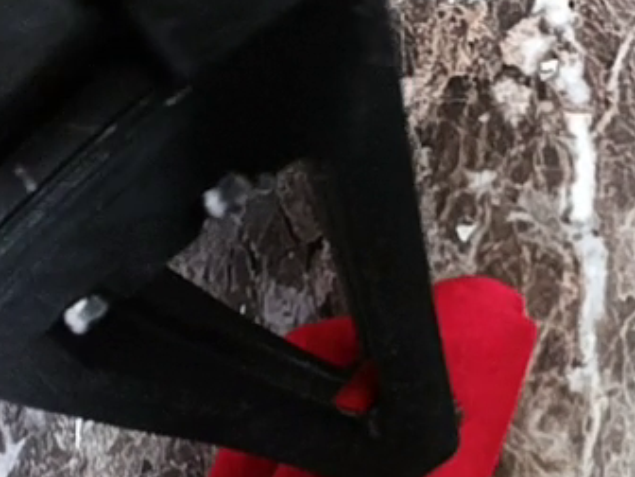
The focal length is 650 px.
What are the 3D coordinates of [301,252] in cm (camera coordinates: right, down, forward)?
(-0.4, 0.3, 14.5)

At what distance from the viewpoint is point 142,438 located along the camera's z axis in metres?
0.150

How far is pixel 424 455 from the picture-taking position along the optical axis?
0.101m

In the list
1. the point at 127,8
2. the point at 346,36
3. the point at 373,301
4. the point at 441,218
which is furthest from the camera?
the point at 441,218

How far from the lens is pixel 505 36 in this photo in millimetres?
139

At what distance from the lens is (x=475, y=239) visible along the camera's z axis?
0.428 feet

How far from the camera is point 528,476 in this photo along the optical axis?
115 mm

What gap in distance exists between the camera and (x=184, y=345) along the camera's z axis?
0.085 metres

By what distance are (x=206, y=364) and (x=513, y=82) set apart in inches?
3.62

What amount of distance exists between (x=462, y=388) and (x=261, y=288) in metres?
0.058

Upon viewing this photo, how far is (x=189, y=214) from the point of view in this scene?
6.6 centimetres

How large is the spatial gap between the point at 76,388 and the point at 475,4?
0.121 metres

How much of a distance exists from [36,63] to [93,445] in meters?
0.143

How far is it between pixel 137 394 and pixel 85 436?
0.093m

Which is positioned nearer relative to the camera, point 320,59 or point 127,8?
point 127,8

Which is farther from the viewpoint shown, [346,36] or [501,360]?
[501,360]

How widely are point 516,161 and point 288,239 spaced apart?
5.3 centimetres

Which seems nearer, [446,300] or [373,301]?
[373,301]

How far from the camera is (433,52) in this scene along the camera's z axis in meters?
0.145

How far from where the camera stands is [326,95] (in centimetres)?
6.4

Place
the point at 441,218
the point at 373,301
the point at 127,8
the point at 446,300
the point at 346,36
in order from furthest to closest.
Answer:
the point at 441,218 > the point at 446,300 > the point at 373,301 > the point at 346,36 > the point at 127,8

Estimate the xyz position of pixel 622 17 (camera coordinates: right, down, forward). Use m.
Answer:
(0.068, -0.050, 0.129)

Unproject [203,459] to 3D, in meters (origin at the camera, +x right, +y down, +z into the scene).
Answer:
(-0.027, 0.050, 0.142)
